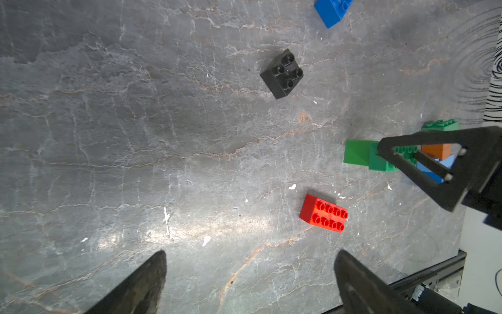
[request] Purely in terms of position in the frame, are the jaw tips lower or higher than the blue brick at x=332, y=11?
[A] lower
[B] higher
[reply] A
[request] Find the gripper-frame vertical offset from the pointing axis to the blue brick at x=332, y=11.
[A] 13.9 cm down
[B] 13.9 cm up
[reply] B
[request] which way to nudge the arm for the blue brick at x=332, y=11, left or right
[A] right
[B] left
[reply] A
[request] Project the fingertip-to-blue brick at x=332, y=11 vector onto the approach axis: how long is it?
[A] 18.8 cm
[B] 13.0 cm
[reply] A
